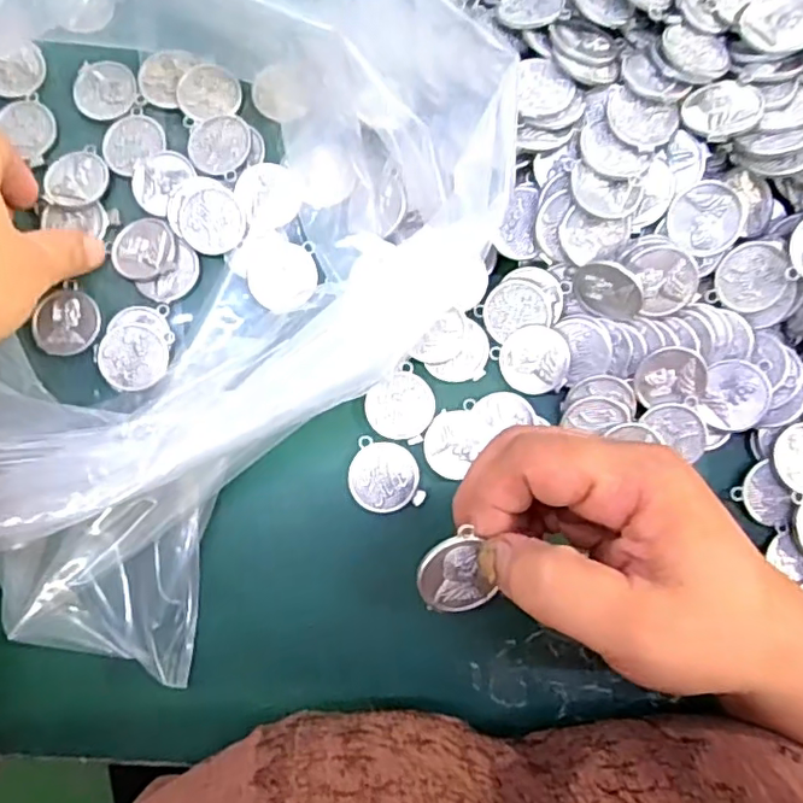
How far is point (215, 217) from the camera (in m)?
0.30
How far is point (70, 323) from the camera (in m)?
0.30
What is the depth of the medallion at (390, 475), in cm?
29.3
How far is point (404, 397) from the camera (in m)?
0.29
